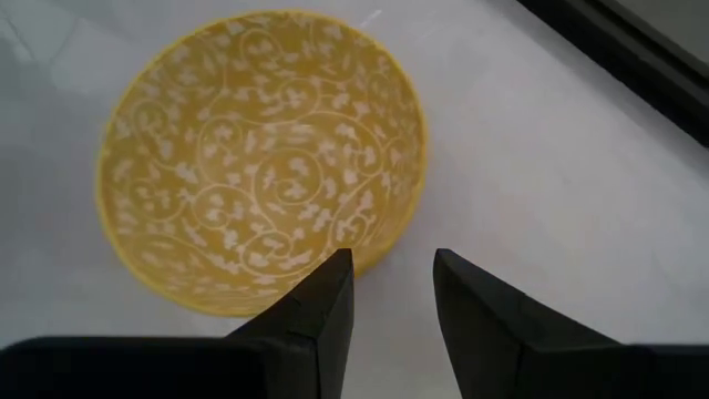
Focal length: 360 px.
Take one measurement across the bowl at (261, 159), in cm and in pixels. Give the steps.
Real span ≈ 11.6 cm
Edges: (100, 220), (416, 98)
Span in the image = √((416 − 100)² + (220 − 98)²) = 339 px
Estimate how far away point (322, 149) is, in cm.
17.4
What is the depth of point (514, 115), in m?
0.188
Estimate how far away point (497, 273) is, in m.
0.166
